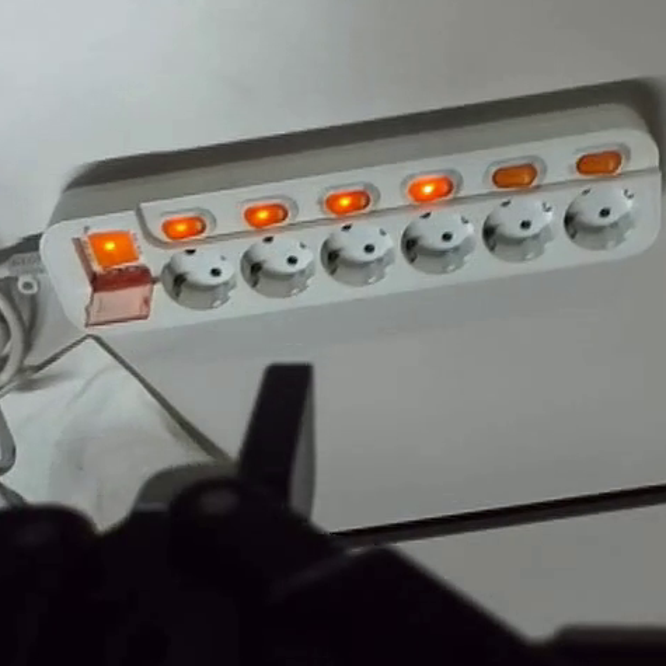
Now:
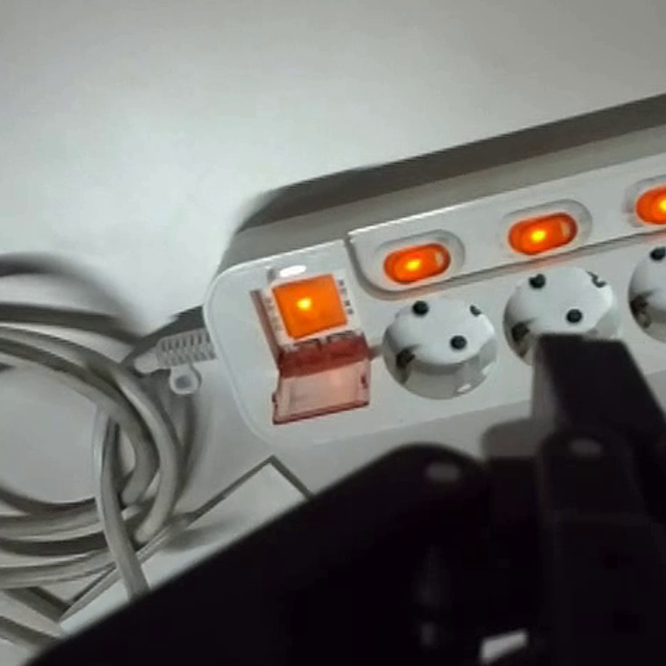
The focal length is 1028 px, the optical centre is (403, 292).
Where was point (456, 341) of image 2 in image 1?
[214, 271]
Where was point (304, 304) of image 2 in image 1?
[109, 246]
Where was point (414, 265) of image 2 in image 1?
[182, 228]
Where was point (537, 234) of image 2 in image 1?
[262, 215]
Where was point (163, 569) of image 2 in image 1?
[14, 405]
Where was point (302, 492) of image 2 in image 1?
[113, 359]
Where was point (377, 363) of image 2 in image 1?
[157, 287]
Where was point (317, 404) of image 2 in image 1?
[115, 315]
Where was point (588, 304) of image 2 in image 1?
[300, 254]
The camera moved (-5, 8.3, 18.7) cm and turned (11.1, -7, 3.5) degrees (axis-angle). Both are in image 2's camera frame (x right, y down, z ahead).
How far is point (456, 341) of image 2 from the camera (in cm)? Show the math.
In image 1: (214, 271)
Lens distortion: small
With the camera's turn undone = (214, 271) rotated by (-11.1, 7, -3.5) degrees = (345, 479)
Shift in y = 479 - 341 = 138 px
Pixels from centre = 479 - 292 = 187 px
Depth = (focal length × move down - pixels from centre × move ahead) / shift = (1028 × 8.3 - 187 × 18.7) / 138 = (8532.4 - 3496.9) / 138 = 5035.5 / 138 = 36.5 cm
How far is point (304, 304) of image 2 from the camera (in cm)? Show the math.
In image 1: (109, 246)
Lens distortion: small
With the camera's turn undone = (109, 246) rotated by (-11.1, 7, -3.5) degrees = (242, 459)
Shift in y = 459 - 304 = 155 px
Pixels from centre = 459 - 292 = 167 px
Depth = (focal length × move down - pixels from centre × move ahead) / shift = (1028 × 8.3 - 167 × 18.7) / 155 = (8532.4 - 3122.9) / 155 = 5409.5 / 155 = 34.9 cm
